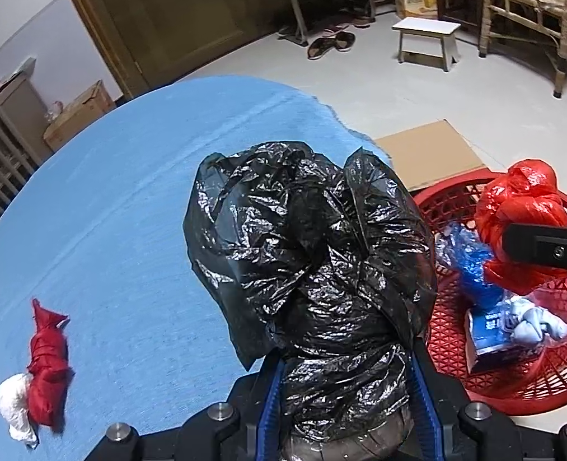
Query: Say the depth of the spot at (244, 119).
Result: 46.3 cm from the camera.
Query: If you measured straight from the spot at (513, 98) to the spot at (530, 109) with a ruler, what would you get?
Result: Close to 10.1 cm.
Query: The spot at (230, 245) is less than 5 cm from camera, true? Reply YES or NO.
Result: NO
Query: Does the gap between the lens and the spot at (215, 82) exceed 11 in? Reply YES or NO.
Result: YES
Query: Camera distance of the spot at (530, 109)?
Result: The camera is 113.9 cm from the spot at (530, 109).
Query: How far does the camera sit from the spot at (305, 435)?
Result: The depth is 9.0 cm.
